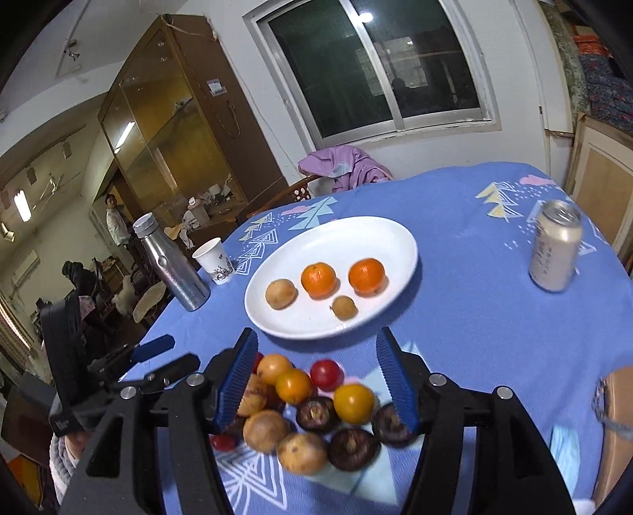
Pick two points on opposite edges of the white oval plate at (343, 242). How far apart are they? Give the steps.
True size ≈ 24.7 cm
Opposite edges: (247, 314), (416, 243)
Size in the image = √((416 − 247)² + (314 − 243)²) = 183 px
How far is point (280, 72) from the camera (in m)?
1.15
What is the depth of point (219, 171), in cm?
123.7
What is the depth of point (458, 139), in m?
1.01
